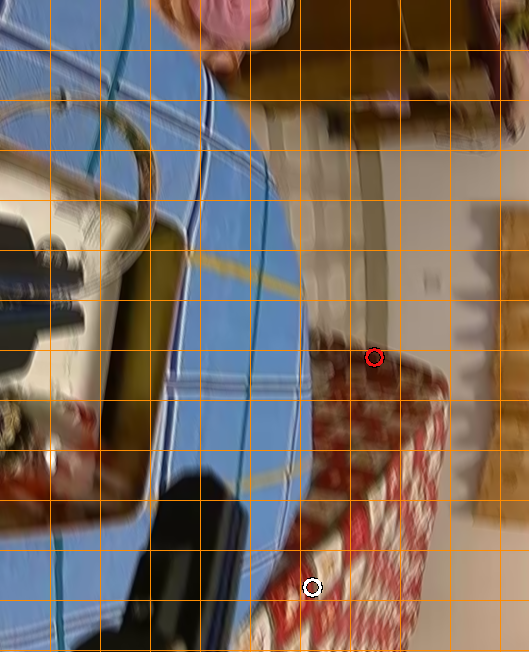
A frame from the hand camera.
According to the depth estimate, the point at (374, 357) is 1462 millimetres from the camera.
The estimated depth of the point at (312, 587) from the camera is 551 millimetres.
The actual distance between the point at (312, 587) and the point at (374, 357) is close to 984 millimetres.
